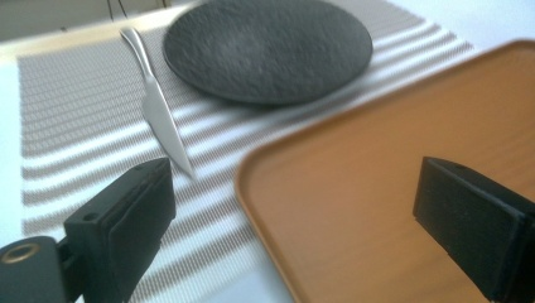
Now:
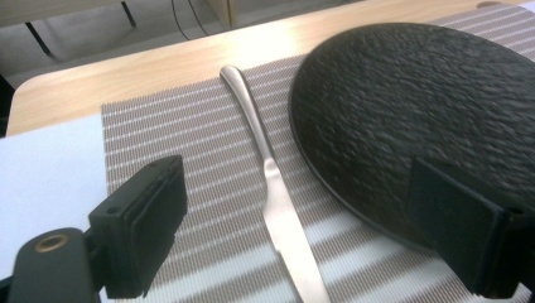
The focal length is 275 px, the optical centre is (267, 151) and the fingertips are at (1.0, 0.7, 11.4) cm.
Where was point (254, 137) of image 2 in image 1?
[142, 66]
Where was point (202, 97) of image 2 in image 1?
[104, 47]
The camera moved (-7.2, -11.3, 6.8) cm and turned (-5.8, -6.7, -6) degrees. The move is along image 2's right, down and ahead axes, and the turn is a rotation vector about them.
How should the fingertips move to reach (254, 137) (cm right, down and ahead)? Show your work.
Same point in image 1: (142, 66)
Lens distortion: small
With the camera's turn undone = (142, 66) rotated by (5.8, 6.7, 6) degrees = (186, 28)
Parallax in y = 28 − 137 = -109 px
Pixels from centre = 28 − 151 = -123 px
Depth = (focal length × move down − pixels from centre × move ahead) ÷ parallax = (275 × (-11.3) − (-123) × 6.8) ÷ (-109) = (-3107.5 − (-836.4)) ÷ (-109) = -2271.1 ÷ (-109) = 20.8 cm
Right of the camera = (x − centre x) × depth ÷ focal length = (254 − 267) × 20.8 ÷ 275 = -1.0 cm
Down from the camera = (y − centre y) × depth ÷ focal length = (137 − 151) × 20.8 ÷ 275 = -1.1 cm
From the fingertips = (right, down, depth) − fingertips = (-1.0, -1.1, 20.8) − (1.0, 0.7, 11.4) = (-2.0, -1.8, 9.4) cm
Would closing now pinch that exact spot? no
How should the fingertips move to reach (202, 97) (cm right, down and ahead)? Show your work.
Same point in image 1: (104, 47)
Lens distortion: small
With the camera's turn undone = (104, 47) rotated by (5.8, 6.7, 6) degrees = (151, 6)
Parallax in y = 6 − 97 = -91 px
Pixels from centre = 6 − 151 = -145 px
Depth = (focal length × move down − pixels from centre × move ahead) ÷ parallax = (275 × (-11.3) − (-145) × 6.8) ÷ (-91) = (-3107.5 − (-986)) ÷ (-91) = -2121.5 ÷ (-91) = 23.3 cm
Right of the camera = (x − centre x) × depth ÷ focal length = (202 − 267) × 23.3 ÷ 275 = -5.5 cm
Down from the camera = (y − centre y) × depth ÷ focal length = (97 − 151) × 23.3 ÷ 275 = -4.6 cm
From the fingertips = (right, down, depth) − fingertips = (-5.5, -4.6, 23.3) − (1.0, 0.7, 11.4) = (-6.5, -5.3, 11.9) cm
Would closing now pinch that exact spot? no
